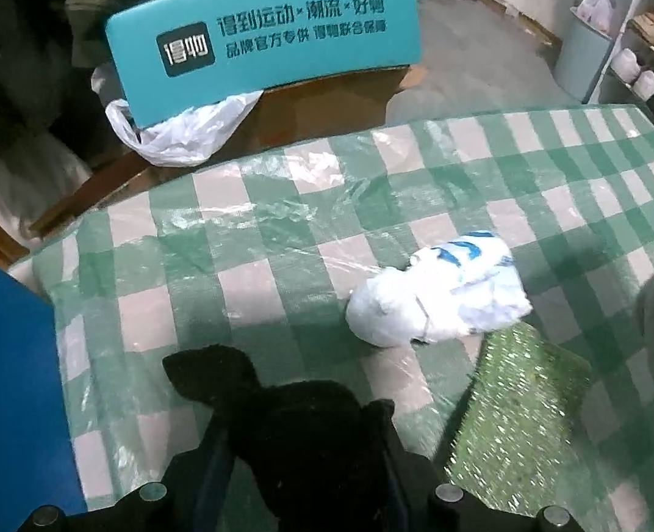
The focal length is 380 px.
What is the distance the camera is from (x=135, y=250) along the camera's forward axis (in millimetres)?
201

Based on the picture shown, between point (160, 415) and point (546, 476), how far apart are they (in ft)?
0.682

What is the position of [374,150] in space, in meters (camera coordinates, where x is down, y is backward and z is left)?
(-0.077, -0.238, -0.032)

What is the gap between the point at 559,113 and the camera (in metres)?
0.274

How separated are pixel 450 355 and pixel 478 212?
0.100m

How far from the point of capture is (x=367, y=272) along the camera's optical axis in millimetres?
213

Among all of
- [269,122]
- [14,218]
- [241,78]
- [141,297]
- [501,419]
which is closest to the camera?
[501,419]

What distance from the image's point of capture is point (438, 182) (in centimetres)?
24.0

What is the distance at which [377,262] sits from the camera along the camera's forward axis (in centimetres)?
21.6

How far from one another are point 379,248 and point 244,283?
0.081 meters

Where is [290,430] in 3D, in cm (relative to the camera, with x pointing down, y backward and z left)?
(4.3, -9.1, 0.9)

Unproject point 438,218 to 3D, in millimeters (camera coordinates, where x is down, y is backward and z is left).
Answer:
(-32, -231, -71)

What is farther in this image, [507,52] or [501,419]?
[507,52]

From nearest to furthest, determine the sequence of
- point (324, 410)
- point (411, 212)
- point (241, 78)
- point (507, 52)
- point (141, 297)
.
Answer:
point (324, 410)
point (141, 297)
point (411, 212)
point (241, 78)
point (507, 52)

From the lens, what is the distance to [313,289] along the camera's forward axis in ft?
0.675

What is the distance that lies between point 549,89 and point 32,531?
4.519ft

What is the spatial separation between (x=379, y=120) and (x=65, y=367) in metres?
0.506

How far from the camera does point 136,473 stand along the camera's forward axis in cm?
13.9

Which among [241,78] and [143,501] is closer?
[143,501]

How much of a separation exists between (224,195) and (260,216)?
26mm

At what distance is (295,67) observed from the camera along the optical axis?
1.224ft

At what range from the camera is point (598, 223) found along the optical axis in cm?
24.3

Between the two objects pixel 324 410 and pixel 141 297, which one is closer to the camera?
pixel 324 410
